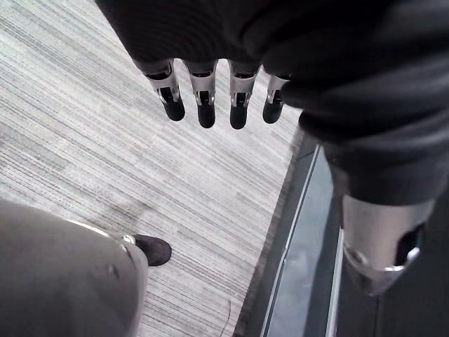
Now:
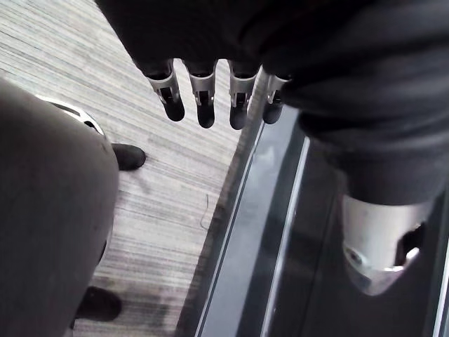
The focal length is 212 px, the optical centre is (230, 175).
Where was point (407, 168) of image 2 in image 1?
on the gripper
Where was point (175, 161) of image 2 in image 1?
[200, 257]
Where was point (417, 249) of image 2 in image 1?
on the gripper
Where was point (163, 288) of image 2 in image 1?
out of view
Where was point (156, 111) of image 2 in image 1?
[189, 205]
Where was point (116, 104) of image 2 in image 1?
[156, 196]
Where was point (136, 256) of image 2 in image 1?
out of view
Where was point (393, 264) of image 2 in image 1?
on the gripper
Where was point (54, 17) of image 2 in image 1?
[122, 124]
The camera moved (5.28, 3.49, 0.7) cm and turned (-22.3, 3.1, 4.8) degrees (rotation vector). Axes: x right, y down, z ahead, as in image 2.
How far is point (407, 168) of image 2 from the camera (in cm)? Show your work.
In image 1: it moves with the camera, so can't triangulate
Depth by eye ≈ 6.2 cm
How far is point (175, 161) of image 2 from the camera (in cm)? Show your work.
In image 1: (200, 257)
Lens distortion: small
With the camera's turn undone = (200, 257) rotated by (22.3, -3.1, -4.8) degrees = (194, 174)
Disparity in x = 194 − 175 = 19 px
Pixels from centre = 194 − 230 = -36 px
Depth = (focal length × move right − pixels from centre × move ahead) ÷ disparity = (212 × 5.28 − (-36) × 0.7) ÷ 19 = (1119.36 − (-25.2)) ÷ 19 = 1144.56 ÷ 19 = 60.2 cm
